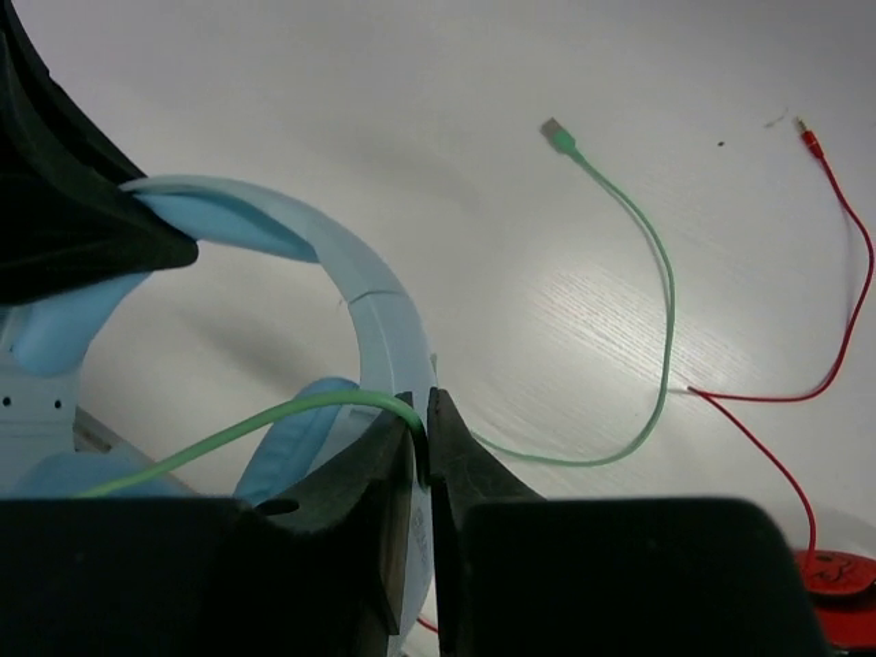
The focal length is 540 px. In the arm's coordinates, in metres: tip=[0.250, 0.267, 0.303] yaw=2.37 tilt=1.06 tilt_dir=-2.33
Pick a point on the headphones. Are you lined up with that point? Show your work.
Headphones: pixel (221, 211)
Going straight down, the gripper lands at: (446, 422)
Error right in the image ≈ -0.074 m
Error up in the image ≈ 0.070 m
Image right, in the arm's axes = (cos(yaw), sin(yaw)) = (cos(2.37), sin(2.37)) = (-0.717, 0.697)
Image up, in the arm's axes = (-sin(yaw), cos(yaw)) = (-0.697, -0.717)
Move = error right · image right + error up · image up = -0.074 · (-0.717, 0.697) + 0.070 · (-0.697, -0.717) = (0.004, -0.102) m
New position = tip + move = (0.250, 0.267) + (0.004, -0.102) = (0.254, 0.165) m
Distance to move = √(0.004² + (-0.102)²) = 0.102 m
Lined up (within 0.02 m)? 0.102 ≥ 0.02, so no
